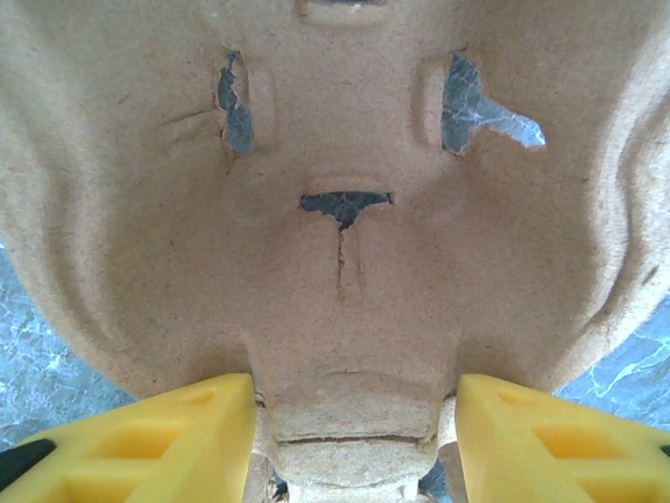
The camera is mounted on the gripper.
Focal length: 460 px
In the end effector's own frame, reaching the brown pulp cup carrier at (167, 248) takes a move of 36 mm to the left, 31 mm up and 6 mm forward.
